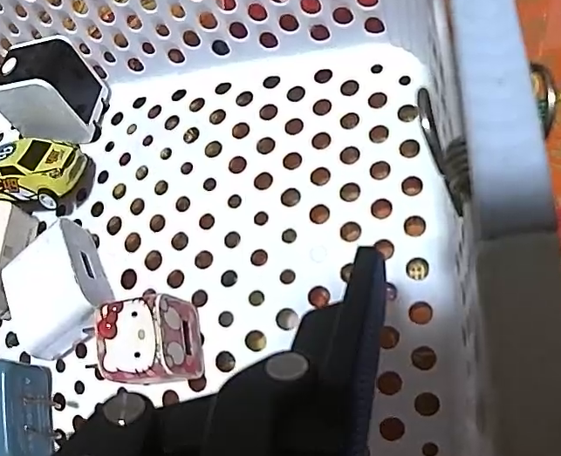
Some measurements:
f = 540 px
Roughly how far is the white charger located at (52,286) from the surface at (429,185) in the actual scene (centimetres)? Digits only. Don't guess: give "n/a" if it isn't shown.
15.1
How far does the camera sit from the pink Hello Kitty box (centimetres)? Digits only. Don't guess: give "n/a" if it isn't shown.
17.2
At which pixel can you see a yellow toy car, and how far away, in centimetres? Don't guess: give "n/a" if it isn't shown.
(30,173), 22.4 centimetres
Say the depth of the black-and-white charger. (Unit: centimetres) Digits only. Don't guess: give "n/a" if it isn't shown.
22.2
